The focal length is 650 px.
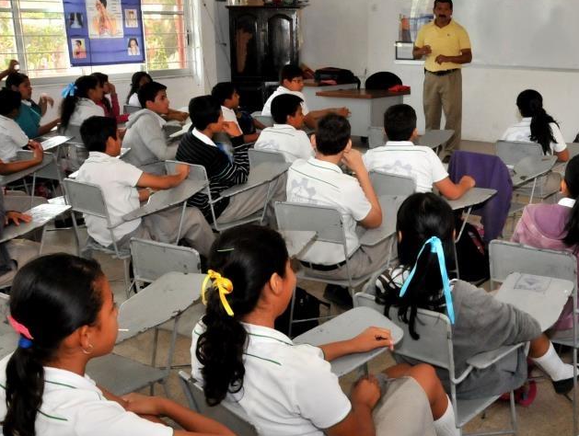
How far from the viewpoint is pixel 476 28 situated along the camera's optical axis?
7433 millimetres

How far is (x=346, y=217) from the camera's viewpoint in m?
2.82

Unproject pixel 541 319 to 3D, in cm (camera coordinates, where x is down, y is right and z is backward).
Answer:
(29, 71, -181)

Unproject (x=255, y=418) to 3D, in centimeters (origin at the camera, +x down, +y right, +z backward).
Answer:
(44, -8, -145)

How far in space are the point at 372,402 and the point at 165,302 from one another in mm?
774

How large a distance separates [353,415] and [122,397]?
571 mm

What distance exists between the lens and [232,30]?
8734 mm

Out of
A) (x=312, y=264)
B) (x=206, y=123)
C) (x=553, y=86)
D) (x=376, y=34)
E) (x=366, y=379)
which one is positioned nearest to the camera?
(x=366, y=379)

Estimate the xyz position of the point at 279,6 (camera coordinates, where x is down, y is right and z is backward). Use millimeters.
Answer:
(-2813, -135, -8564)

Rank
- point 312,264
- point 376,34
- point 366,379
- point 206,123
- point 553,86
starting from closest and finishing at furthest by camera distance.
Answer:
point 366,379 < point 312,264 < point 206,123 < point 553,86 < point 376,34

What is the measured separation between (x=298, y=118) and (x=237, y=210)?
100cm

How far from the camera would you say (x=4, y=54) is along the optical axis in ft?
23.1

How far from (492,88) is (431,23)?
4.21 feet

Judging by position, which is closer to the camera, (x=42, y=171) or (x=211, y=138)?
(x=211, y=138)

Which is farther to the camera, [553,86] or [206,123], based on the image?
[553,86]

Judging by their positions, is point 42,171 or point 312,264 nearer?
point 312,264

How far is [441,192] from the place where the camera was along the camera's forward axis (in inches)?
124

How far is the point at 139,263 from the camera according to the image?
252 centimetres

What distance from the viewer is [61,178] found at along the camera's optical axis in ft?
14.6

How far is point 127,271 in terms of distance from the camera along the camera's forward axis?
10.8 feet

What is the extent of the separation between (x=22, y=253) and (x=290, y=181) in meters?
1.27

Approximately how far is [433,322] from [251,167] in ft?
7.59

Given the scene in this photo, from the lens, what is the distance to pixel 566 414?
2.40 metres
